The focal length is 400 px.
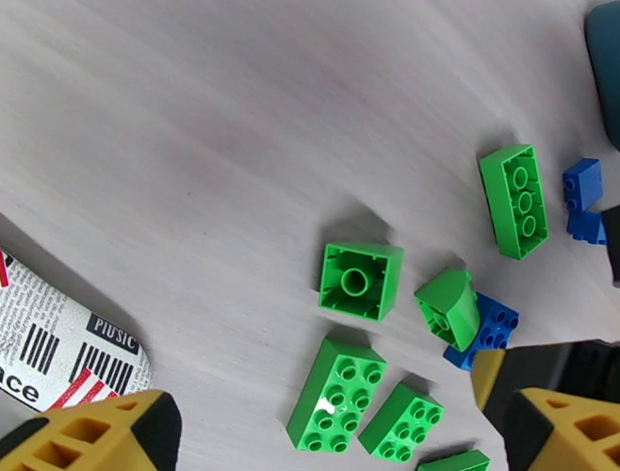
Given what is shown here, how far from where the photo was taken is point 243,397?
0.20 metres

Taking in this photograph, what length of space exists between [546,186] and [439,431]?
19.9cm

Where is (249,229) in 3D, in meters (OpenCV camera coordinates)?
(-0.028, -0.003, 0.182)

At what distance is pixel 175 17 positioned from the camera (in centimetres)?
15.0

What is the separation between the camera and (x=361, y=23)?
0.18 m

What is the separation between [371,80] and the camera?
189mm

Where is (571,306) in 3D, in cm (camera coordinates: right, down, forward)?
(23.5, 6.5, 29.3)

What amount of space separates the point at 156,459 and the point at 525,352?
0.552 feet

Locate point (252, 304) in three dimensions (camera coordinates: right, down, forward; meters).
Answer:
(-0.028, 0.033, 0.189)

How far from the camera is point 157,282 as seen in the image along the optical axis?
17.1 centimetres

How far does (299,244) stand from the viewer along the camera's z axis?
192 mm

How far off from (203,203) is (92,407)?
11.3cm

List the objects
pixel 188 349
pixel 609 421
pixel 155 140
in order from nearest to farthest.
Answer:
1. pixel 609 421
2. pixel 155 140
3. pixel 188 349

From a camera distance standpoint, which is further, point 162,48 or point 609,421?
point 162,48

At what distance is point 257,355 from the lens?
0.640 ft

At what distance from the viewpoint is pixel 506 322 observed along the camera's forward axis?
23.2 centimetres

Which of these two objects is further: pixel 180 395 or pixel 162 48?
pixel 180 395

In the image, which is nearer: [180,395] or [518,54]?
[180,395]

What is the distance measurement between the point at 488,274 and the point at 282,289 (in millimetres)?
140

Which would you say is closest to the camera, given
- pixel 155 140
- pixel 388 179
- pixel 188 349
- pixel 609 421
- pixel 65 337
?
pixel 609 421

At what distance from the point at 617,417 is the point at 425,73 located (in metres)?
0.19

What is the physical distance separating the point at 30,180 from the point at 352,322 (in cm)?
18.0

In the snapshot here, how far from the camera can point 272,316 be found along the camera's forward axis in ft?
0.64
